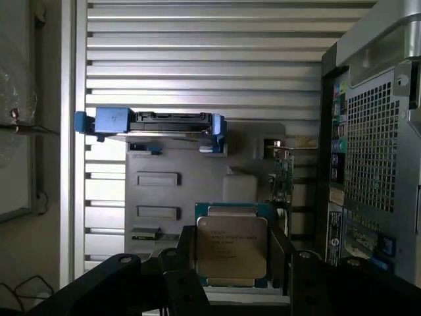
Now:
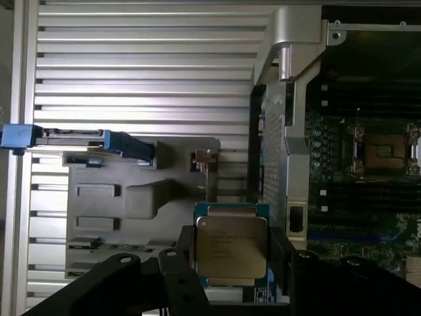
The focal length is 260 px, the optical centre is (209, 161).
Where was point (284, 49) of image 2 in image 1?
[414, 22]
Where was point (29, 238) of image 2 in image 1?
[85, 228]
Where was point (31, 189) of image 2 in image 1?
[85, 177]
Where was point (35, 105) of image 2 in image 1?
[86, 88]
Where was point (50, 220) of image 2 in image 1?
[107, 209]
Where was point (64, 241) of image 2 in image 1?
[122, 231]
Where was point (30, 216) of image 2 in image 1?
[85, 206]
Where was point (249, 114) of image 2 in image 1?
[320, 98]
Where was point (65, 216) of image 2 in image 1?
[122, 206]
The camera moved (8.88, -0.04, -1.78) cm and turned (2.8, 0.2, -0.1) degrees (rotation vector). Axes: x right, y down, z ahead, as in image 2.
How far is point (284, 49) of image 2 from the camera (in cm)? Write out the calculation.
In image 1: (414, 22)
Lens distortion: small
Corrected for the turn = (414, 22) rotated by (-2.8, -0.2, 0.1) degrees = (408, 39)
Parallax in x = 408 - 284 = 124 px
Pixels from centre = 408 - 209 = 199 px
Depth = (focal length × move right - pixels from centre × move ahead) / parallax = (260 × 8.88 - 199 × (-1.78)) / 124 = (2308.8 - (-354.22)) / 124 = 2663.02 / 124 = 21.5 cm
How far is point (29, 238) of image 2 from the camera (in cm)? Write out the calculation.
In image 1: (85, 228)
Lens distortion: small
Corrected for the turn = (85, 228) rotated by (-2.8, -0.2, 0.1) degrees = (82, 242)
Parallax in x = 82 - 29 = 53 px
Pixels from centre = 82 - 209 = -127 px
Depth = (focal length × move right - pixels from centre × move ahead) / parallax = (260 × 8.88 - (-127) × (-1.78)) / 53 = (2308.8 - 226.06) / 53 = 2082.74 / 53 = 39.3 cm
